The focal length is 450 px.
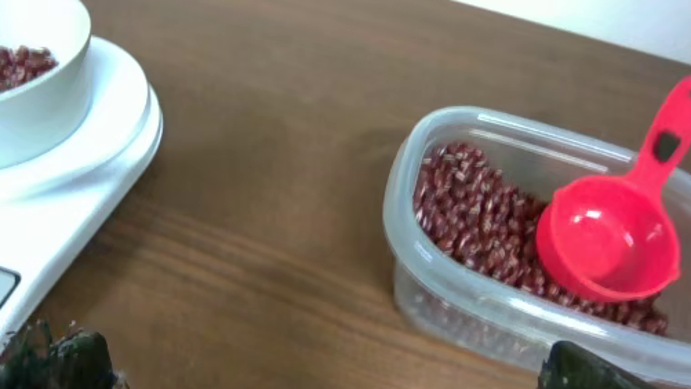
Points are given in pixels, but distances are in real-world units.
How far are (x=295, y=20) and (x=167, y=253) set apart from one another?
0.277 metres

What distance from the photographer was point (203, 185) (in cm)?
27.0

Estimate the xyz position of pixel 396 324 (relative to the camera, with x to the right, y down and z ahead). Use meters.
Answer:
(0.026, 0.067, 0.230)

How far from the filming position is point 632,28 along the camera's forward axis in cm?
48.5

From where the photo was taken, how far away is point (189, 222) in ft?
0.823

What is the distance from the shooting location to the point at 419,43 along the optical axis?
1.414ft

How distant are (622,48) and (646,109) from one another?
119 mm

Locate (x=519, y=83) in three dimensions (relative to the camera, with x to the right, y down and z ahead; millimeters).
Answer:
(157, -101, 410)

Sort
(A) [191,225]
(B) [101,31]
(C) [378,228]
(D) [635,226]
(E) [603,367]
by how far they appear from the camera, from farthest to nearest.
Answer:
(B) [101,31] > (C) [378,228] > (A) [191,225] > (D) [635,226] > (E) [603,367]

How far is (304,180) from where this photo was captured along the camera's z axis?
0.942ft

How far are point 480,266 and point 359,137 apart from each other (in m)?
0.150

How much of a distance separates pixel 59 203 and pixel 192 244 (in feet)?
0.222

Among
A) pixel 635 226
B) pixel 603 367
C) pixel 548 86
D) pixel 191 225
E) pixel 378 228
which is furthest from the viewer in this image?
pixel 548 86

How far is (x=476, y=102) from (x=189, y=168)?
23.8 centimetres

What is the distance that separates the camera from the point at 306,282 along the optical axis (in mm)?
238

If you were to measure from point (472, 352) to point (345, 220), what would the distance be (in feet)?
0.331

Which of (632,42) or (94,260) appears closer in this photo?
(94,260)

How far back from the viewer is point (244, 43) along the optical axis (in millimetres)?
383

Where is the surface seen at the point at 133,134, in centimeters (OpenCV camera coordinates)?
(-11.9, -3.3, 24.6)

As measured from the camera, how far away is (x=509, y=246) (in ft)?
0.746

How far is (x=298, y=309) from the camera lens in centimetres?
22.7

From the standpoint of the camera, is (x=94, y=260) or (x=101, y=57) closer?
(x=94, y=260)
